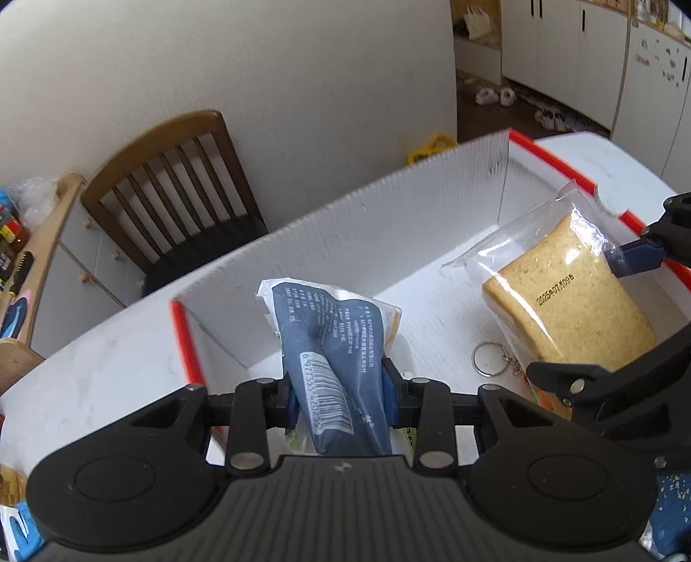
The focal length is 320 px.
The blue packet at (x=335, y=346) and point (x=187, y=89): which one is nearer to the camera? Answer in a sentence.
Comparing the blue packet at (x=335, y=346) with point (x=187, y=89), the nearer to the camera is the blue packet at (x=335, y=346).

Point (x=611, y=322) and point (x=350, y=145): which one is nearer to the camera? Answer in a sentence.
Comparing point (x=611, y=322) with point (x=350, y=145), the nearer to the camera is point (x=611, y=322).

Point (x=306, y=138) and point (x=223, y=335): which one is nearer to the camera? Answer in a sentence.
Comparing point (x=306, y=138) with point (x=223, y=335), the nearer to the camera is point (x=223, y=335).

